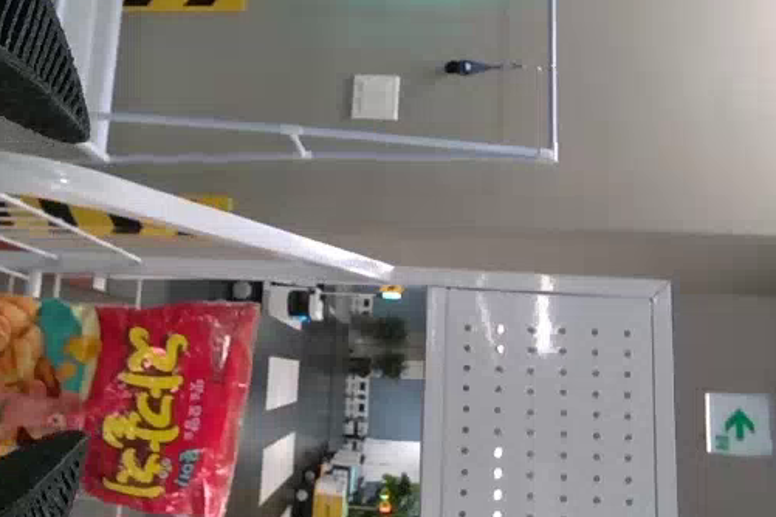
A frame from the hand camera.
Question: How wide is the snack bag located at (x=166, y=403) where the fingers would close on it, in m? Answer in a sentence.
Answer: Width-wise, the snack bag located at (x=166, y=403) comes in at 0.116 metres.

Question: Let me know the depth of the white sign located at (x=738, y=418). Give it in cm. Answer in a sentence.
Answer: From the lens, the white sign located at (x=738, y=418) is about 225.1 centimetres away.

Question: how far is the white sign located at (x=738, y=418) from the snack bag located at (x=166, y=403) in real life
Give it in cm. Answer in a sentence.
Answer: The actual distance between the snack bag located at (x=166, y=403) and the white sign located at (x=738, y=418) is close to 249.0 centimetres.

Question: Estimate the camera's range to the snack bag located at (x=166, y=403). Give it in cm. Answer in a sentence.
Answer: From the lens, the snack bag located at (x=166, y=403) is about 43.8 centimetres away.

